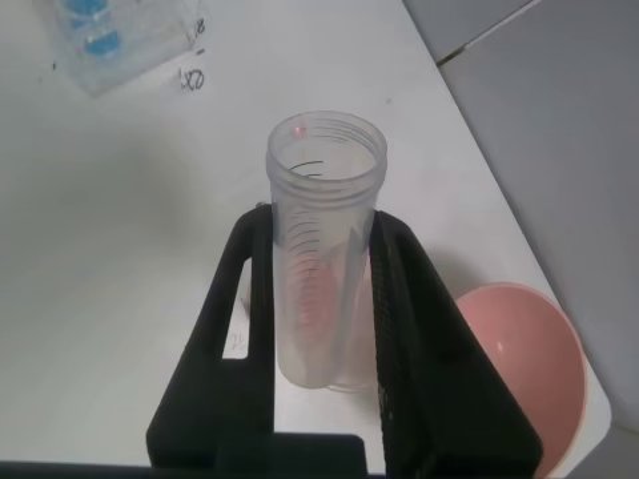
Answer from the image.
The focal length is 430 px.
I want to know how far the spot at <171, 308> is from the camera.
0.30 m, roughly.
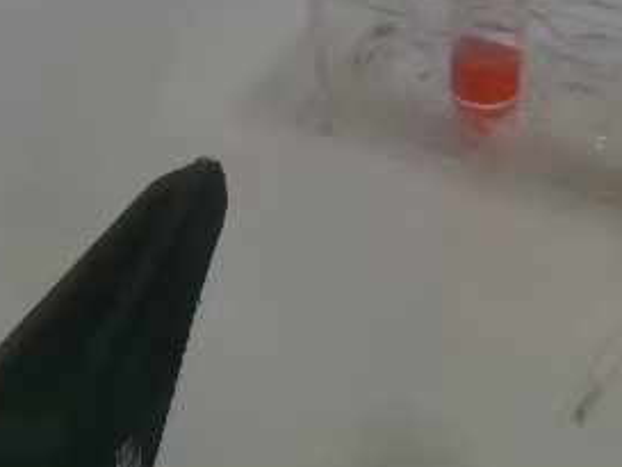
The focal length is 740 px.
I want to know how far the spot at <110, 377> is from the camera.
0.09 m, roughly.
